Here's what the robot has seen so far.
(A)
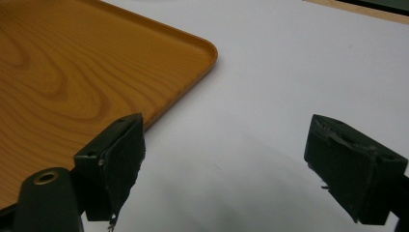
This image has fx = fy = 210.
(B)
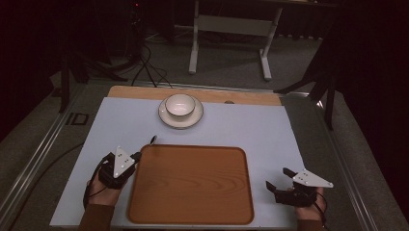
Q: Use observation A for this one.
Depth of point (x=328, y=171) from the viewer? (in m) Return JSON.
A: {"result_m": 0.080}
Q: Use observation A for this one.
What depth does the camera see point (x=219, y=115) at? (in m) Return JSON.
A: {"result_m": 0.186}
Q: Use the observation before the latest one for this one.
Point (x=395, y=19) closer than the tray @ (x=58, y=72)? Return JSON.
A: {"result": false}
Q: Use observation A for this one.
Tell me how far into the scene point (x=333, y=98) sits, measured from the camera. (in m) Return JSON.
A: {"result_m": 0.204}
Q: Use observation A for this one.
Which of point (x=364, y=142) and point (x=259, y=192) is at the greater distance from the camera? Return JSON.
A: {"result": "point (x=259, y=192)"}
